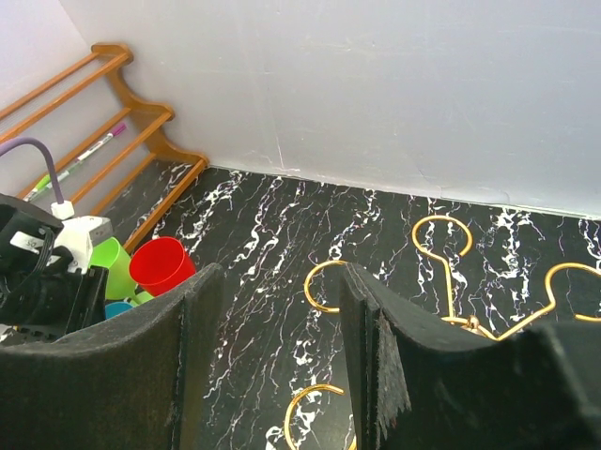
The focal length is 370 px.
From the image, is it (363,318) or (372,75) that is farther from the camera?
(372,75)

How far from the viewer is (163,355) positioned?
0.085m

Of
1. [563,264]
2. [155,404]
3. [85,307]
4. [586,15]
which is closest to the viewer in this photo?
[155,404]

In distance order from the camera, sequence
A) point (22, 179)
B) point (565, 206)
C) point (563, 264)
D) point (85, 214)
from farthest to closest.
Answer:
1. point (85, 214)
2. point (22, 179)
3. point (565, 206)
4. point (563, 264)

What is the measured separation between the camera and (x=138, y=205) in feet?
2.845

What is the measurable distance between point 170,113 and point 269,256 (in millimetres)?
410

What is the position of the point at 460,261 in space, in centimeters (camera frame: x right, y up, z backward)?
(27.6, -5.6, -63.8)

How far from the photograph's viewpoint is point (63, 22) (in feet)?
2.403

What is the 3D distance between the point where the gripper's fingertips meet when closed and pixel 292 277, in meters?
0.528

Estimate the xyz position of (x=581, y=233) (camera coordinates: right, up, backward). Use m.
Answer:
(0.486, -0.009, -0.632)

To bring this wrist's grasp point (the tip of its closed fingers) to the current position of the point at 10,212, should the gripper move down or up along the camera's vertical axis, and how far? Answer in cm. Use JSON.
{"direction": "up", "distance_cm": 3.1}

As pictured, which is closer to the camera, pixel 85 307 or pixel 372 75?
pixel 85 307

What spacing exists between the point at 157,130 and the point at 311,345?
2.098 feet

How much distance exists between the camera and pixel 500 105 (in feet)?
1.922

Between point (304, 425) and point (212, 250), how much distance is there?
374 mm

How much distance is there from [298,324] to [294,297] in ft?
0.171

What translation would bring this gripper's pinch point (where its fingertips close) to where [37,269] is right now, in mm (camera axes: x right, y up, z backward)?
(-245, -23, -200)

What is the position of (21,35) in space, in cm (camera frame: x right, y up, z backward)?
(-51.4, 35.5, -67.2)

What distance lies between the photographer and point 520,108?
1.895ft

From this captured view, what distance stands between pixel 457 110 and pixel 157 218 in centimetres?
64.2

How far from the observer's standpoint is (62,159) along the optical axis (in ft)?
2.473

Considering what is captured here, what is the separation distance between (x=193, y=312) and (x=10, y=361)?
6.9 centimetres

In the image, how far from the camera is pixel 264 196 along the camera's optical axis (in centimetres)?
81.9

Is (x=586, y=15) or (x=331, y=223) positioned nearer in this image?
(x=586, y=15)

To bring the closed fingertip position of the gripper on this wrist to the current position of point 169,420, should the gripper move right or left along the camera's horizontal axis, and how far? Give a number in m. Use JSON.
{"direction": "left", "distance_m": 0.024}

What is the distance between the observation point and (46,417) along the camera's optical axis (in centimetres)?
5.1

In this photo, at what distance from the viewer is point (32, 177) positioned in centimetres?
72.7
